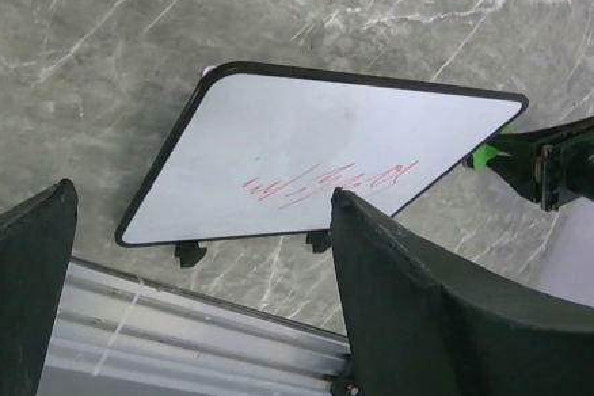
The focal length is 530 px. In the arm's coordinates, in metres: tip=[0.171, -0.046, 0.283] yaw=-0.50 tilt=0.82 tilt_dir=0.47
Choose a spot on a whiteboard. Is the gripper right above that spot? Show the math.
Whiteboard: at (269, 137)
Spot straight below the gripper: (20, 81)
Error right in the picture ≈ 0.134 m
Error up in the picture ≈ -0.031 m
Picture right, in the arm's axes = (cos(yaw), sin(yaw)) = (cos(-0.50), sin(-0.50)) = (0.878, -0.479)
Picture up, in the arm's axes = (-sin(yaw), cos(yaw)) = (0.479, 0.878)
Move = error right × picture right + error up × picture up = 0.134 × (0.878, -0.479) + (-0.031) × (0.479, 0.878) = (0.103, -0.091) m
New position = tip + move = (0.171, -0.046) + (0.103, -0.091) = (0.274, -0.137) m
Length of the move = √(0.103² + (-0.091)²) = 0.137 m
Lined up (within 0.02 m)? 0.137 ≥ 0.02, so no
